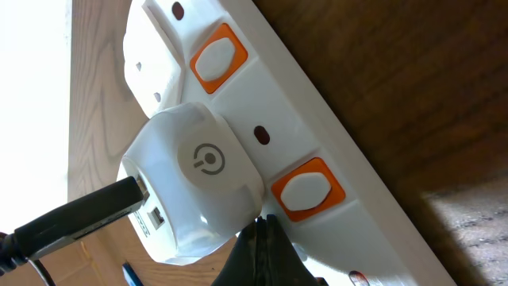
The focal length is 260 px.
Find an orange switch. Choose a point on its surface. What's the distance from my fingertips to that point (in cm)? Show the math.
Where the fingertips would meet: pixel (250, 236), depth ≈ 9.5 cm
Orange switch: pixel (314, 167), depth ≈ 8.1 cm
Ahead = object depth - fingertip depth = 8.1 - 9.5 = -1.4 cm
Right of the fingertips ≈ 2.0 cm
Down from the fingertips ≈ -2.7 cm
Straight-line distance = √(ahead² + right² + down²) = √((-1.4)² + 2.0² + (-2.7)²) = 3.6 cm
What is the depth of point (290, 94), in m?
0.082
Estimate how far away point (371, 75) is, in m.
0.078
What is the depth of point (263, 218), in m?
0.088
